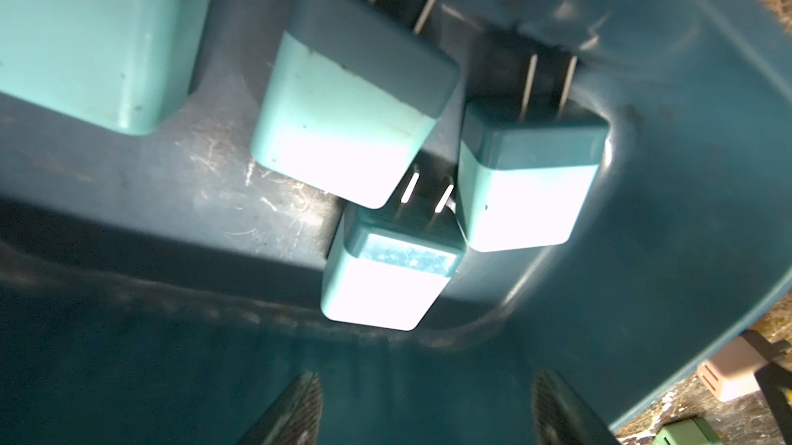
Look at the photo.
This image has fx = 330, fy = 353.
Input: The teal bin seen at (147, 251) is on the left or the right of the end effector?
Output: left
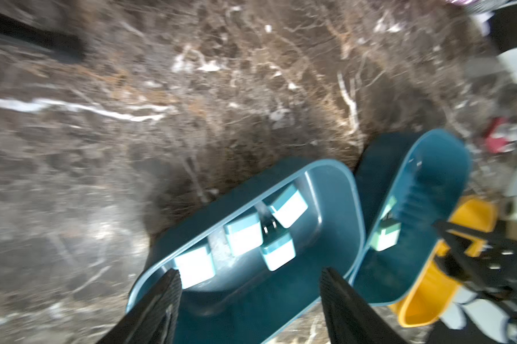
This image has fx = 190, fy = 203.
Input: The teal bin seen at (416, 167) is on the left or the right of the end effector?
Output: right
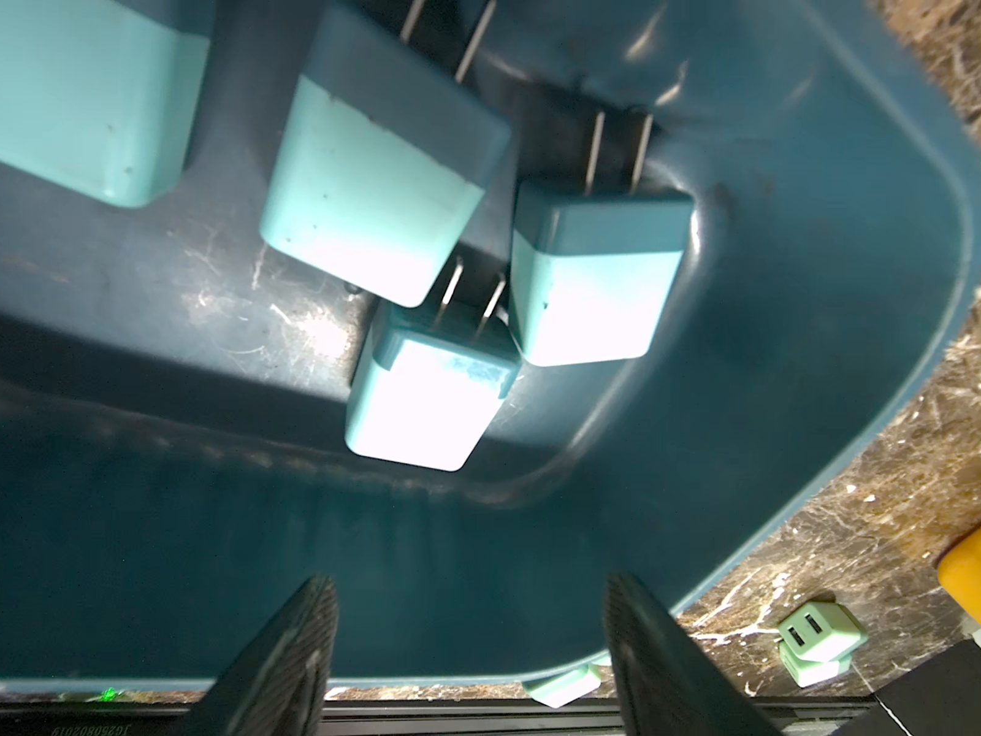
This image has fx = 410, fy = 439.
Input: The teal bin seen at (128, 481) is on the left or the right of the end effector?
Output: left
